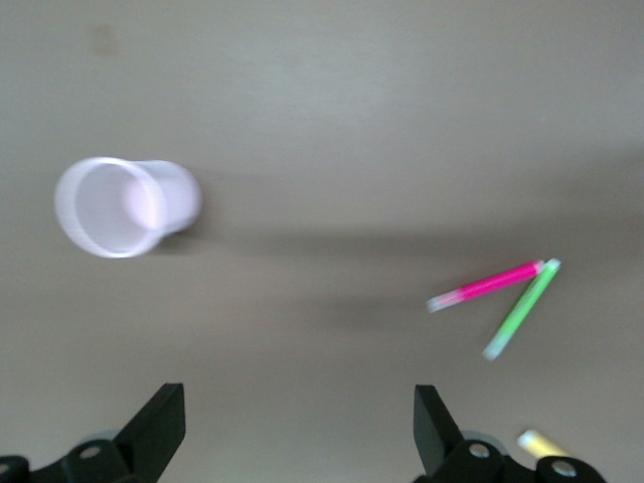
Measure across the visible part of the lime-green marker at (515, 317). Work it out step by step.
Actual size: about 14.0 cm
Edges: (487, 359), (556, 259)
Size in pixels = sqrt((556 - 487)^2 + (359 - 259)^2) = 121 px
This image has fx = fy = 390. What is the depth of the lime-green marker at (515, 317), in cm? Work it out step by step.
Distance from the camera = focal length * actual size / size in pixels = 390 * 14.0 / 121 = 45.1 cm
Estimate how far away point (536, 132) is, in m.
0.408
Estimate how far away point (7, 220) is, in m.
0.451
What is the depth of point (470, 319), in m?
0.457
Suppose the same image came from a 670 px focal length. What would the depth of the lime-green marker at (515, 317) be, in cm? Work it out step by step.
Distance from the camera = focal length * actual size / size in pixels = 670 * 14.0 / 121 = 77.5 cm
